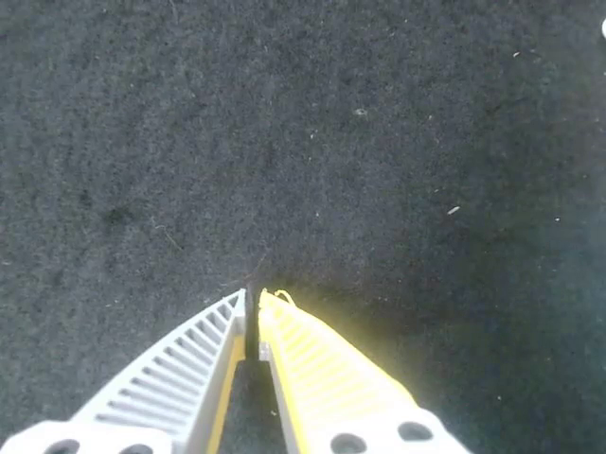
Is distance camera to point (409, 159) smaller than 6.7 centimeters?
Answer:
No.
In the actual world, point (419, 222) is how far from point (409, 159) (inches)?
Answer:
0.6 inches.
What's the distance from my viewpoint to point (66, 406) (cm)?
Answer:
9.1 centimeters.
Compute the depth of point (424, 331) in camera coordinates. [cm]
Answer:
9.7 centimeters.
